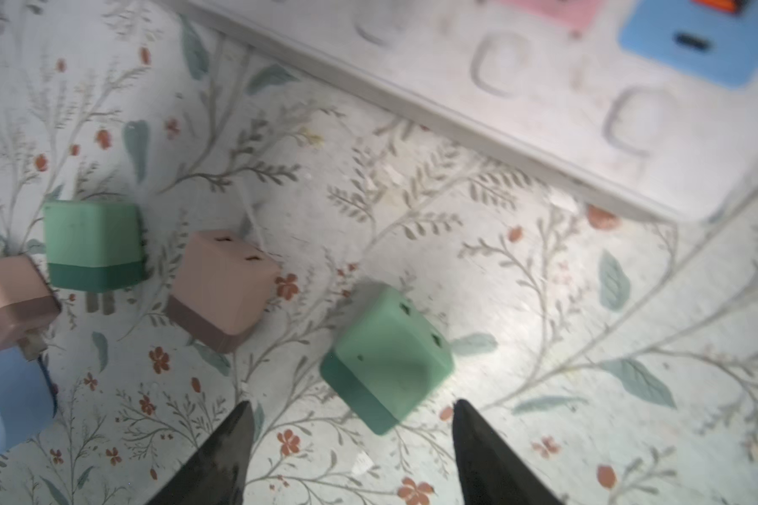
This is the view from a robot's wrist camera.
**Question:** If you sort the pink plug at (222, 286) and the green plug at (384, 356) by x ascending, which is at index 0, the pink plug at (222, 286) or the green plug at (384, 356)?
**Answer:** The pink plug

**Question:** If the image is rotated 180 degrees, which side of the pink plug at (222, 286) does the green plug at (384, 356) end up on: right or left?
**Answer:** Left

